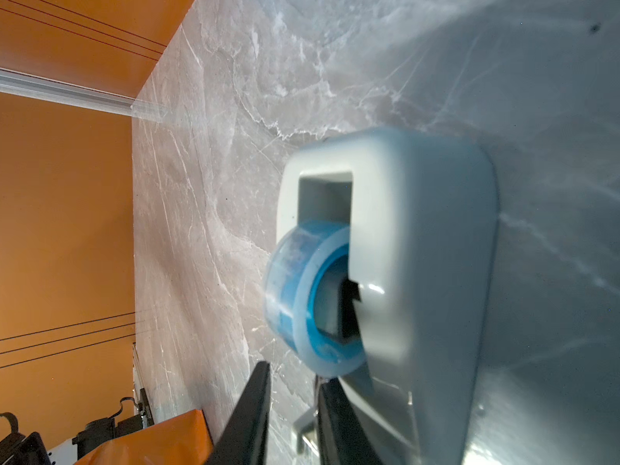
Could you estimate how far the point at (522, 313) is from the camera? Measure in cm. It's roughly 8.6 cm from the lens.
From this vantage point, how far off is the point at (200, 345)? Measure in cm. The depth is 31.9 cm.
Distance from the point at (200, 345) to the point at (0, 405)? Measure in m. That's roughly 0.860 m.
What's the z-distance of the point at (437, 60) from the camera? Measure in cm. 10.1 cm, roughly.
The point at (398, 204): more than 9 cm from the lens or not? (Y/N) N
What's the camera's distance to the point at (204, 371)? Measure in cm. 31.3 cm from the camera.
